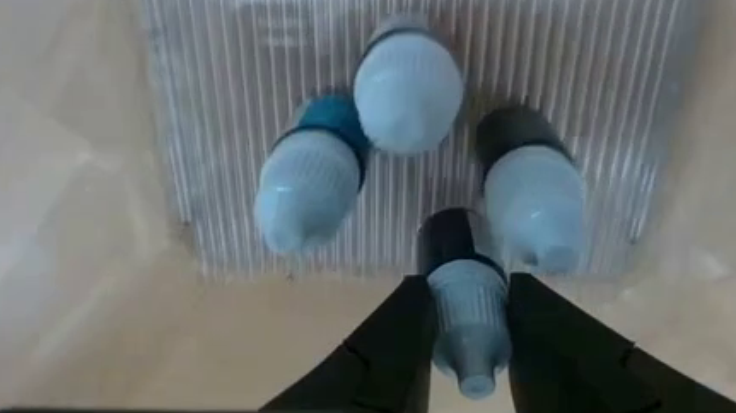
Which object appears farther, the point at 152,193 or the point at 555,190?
the point at 152,193

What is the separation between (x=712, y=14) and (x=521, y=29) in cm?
4.2

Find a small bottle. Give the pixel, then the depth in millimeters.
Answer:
(467,314), 89 millimeters

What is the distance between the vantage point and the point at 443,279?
0.317 ft

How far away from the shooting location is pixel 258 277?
15.6cm

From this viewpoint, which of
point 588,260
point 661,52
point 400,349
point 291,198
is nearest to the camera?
point 400,349

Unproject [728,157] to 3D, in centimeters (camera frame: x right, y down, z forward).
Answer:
(8.8, -1.2, 13.0)

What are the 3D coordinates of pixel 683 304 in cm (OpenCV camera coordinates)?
(8.9, 2.8, 15.0)

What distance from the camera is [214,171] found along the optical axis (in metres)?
0.14

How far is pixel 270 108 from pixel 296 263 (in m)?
0.04

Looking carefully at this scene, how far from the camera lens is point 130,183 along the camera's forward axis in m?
0.15

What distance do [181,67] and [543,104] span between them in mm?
85

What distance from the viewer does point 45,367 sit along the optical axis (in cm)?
17.8

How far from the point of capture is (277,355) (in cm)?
16.9

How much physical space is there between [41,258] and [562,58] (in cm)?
14.8

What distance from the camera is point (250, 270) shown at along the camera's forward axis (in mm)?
155

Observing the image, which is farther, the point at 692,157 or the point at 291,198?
the point at 692,157

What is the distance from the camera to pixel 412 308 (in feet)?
0.28
